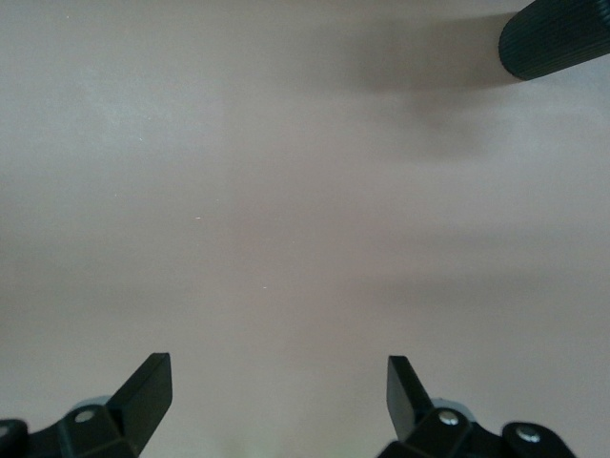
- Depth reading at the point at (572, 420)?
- It's 25.7 inches away.
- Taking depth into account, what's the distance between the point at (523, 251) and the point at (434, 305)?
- About 6.6 inches.
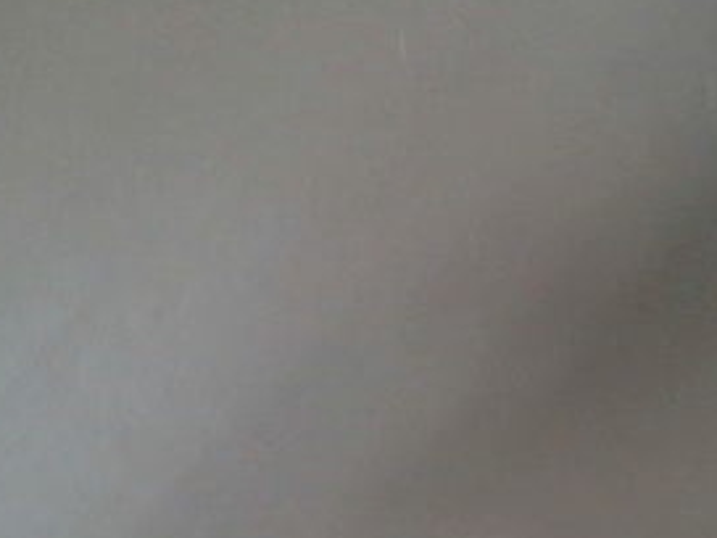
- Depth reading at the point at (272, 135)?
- It's 18.9 inches away.
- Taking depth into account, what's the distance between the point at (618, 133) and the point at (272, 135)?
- About 6.3 inches.
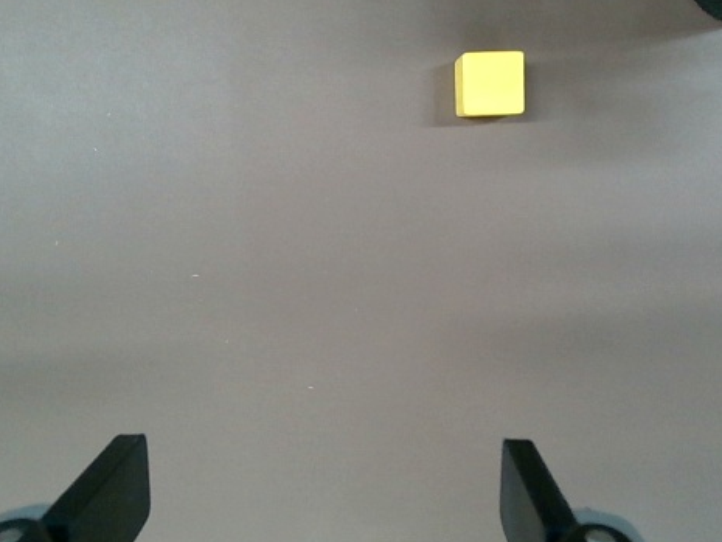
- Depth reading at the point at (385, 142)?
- It's 21.1 inches away.
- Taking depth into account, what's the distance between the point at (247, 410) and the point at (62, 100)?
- About 13.2 inches.
